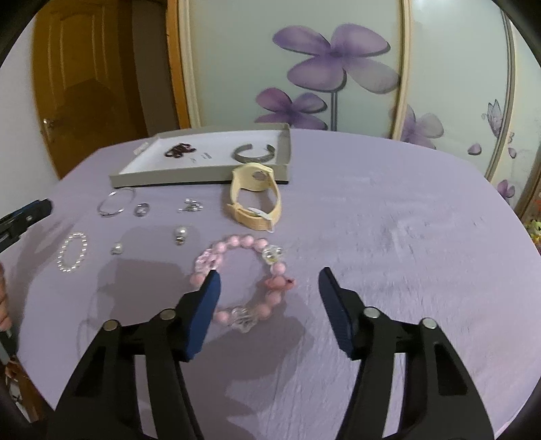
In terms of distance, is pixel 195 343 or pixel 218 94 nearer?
pixel 195 343

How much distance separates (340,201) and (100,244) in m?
0.298

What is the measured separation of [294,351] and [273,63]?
796mm

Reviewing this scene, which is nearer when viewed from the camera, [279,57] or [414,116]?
[279,57]

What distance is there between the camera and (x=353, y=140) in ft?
1.281

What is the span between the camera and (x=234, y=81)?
25.40 inches

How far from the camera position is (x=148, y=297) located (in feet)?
0.484

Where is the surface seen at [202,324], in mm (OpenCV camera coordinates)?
(-28, 44, 77)

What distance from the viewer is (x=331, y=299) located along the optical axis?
0.301ft

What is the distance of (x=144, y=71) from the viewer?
1384 mm

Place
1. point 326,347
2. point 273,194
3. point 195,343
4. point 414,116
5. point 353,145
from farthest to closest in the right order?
point 414,116 > point 353,145 > point 273,194 > point 326,347 > point 195,343

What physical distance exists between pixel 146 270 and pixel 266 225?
124 millimetres

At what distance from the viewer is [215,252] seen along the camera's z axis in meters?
0.181

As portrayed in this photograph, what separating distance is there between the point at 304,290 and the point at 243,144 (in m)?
0.302

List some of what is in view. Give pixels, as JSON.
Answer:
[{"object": "pink bead bracelet", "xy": [242, 281]}]

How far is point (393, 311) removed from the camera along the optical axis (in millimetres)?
132

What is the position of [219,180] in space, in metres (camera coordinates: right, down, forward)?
(-0.065, -0.052, 0.266)

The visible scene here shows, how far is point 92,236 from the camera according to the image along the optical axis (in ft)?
0.658
